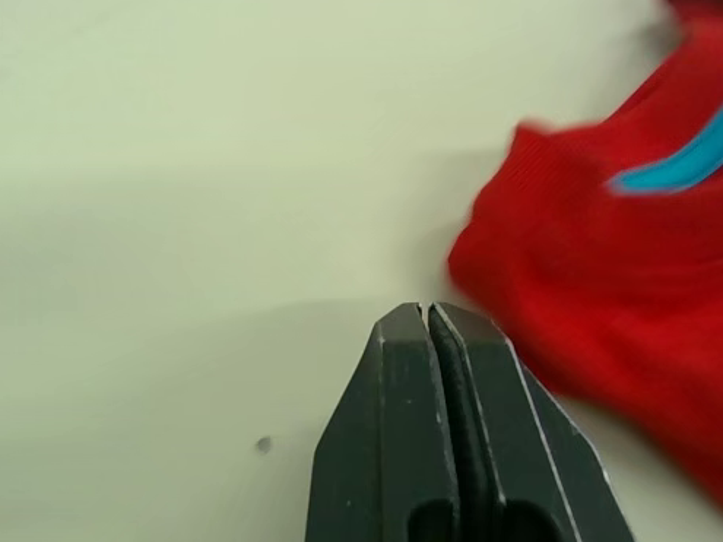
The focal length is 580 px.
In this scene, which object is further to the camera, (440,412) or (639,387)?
(639,387)

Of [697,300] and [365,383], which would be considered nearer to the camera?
[365,383]

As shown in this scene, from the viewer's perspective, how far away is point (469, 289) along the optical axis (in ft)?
0.361

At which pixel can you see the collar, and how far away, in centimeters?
[714, 142], 13.1 centimeters

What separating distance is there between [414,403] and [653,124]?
0.105 meters

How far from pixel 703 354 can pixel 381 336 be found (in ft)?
0.195

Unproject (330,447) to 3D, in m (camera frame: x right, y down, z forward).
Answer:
(-0.003, 0.019, 0.063)

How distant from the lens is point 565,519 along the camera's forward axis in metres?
0.055

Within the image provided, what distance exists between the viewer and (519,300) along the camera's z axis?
0.335 feet

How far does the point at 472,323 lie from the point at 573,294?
3.4 cm

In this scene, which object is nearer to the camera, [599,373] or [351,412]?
[351,412]

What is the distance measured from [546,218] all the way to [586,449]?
5.5 cm

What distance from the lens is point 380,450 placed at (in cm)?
6.1

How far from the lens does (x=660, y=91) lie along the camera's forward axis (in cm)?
13.8

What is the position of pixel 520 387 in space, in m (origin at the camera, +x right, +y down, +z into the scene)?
(0.019, 0.014, 0.067)

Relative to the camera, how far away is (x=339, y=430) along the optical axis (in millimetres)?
65

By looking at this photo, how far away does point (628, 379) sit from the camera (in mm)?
97

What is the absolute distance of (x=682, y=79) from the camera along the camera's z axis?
137 millimetres
